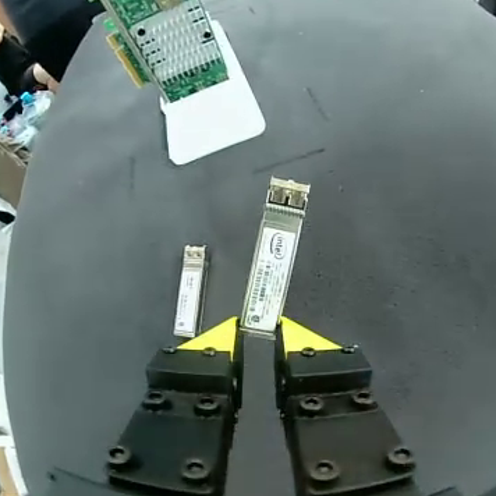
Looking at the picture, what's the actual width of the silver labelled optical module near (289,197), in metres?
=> About 0.014 m
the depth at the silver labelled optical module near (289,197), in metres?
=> About 0.102 m
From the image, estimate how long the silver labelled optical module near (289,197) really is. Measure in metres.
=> About 0.056 m
